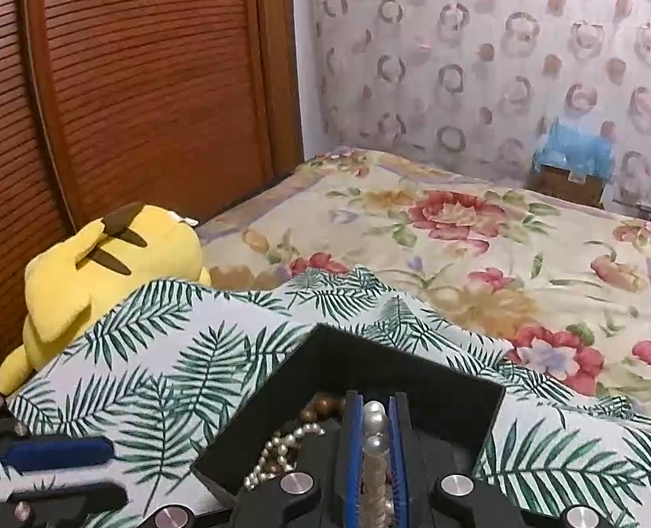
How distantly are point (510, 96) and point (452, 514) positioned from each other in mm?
1995

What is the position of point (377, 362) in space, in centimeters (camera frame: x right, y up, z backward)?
(3.2, -6.1, -24.4)

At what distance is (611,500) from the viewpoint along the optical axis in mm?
171

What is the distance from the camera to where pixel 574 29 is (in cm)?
133.3

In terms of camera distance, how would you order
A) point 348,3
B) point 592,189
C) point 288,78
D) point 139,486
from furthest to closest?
point 288,78
point 348,3
point 592,189
point 139,486

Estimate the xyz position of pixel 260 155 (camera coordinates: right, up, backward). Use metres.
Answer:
(-0.223, 0.367, -1.324)

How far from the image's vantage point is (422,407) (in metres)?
0.24

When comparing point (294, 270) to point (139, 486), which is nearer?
point (139, 486)

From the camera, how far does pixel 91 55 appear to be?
2.335ft

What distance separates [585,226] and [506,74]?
40.04 inches

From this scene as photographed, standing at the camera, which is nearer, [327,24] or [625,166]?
[625,166]

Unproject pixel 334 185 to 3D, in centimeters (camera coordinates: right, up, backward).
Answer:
(2.3, 24.4, -123.4)

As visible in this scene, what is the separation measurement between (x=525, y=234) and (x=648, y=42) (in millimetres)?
1272

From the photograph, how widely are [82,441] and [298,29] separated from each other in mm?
2279

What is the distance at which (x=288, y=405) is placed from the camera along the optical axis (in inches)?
9.76

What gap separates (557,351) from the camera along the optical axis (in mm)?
615

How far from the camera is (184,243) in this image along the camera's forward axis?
72.1 centimetres

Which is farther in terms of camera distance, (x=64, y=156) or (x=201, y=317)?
(x=64, y=156)

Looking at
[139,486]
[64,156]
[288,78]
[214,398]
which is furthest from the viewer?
[288,78]

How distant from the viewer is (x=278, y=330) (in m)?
0.35

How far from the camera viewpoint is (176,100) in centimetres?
97.3

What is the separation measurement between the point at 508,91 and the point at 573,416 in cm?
183.8

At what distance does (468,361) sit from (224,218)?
743 mm
